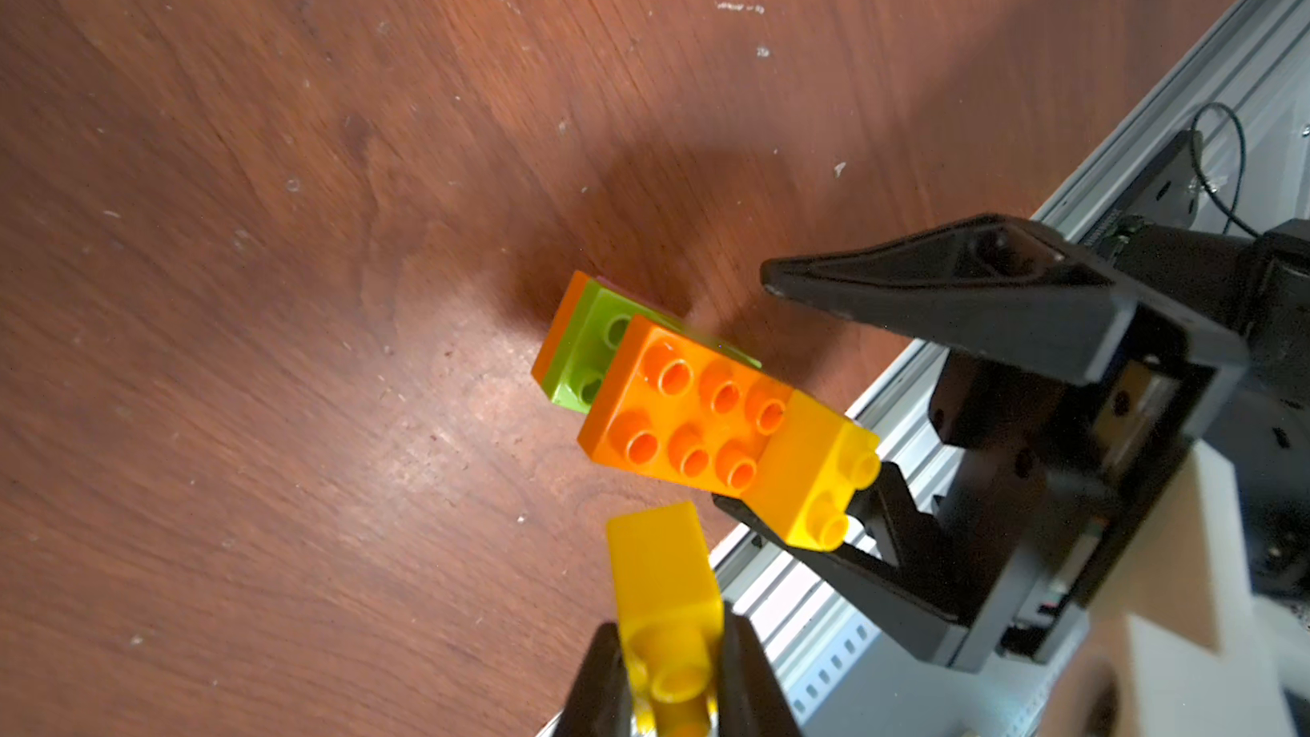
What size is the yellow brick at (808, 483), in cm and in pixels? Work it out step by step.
True size ≈ 3.3 cm
Edges: (780, 537), (845, 415)
Size in pixels = sqrt((845 - 780)^2 + (537 - 415)^2) = 138 px
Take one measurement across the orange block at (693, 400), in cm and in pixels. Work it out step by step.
True size ≈ 3.2 cm
Edges: (658, 477), (716, 351)
Size in pixels = sqrt((716 - 658)^2 + (477 - 351)^2) = 139 px
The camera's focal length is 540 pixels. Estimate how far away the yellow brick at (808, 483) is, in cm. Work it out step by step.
Distance from the camera = focal length * true size / size in pixels = 540 * 3.3 / 138 = 12.9 cm
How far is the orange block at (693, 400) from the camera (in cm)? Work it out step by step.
Distance from the camera = focal length * true size / size in pixels = 540 * 3.2 / 139 = 12.4 cm
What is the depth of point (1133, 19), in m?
0.283
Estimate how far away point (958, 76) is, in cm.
23.3
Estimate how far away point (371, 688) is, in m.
0.186
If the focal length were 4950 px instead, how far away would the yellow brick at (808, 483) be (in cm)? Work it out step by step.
Distance from the camera = focal length * true size / size in pixels = 4950 * 3.3 / 138 = 118.4 cm
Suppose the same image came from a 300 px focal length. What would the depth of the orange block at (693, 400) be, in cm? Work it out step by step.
Distance from the camera = focal length * true size / size in pixels = 300 * 3.2 / 139 = 6.9 cm
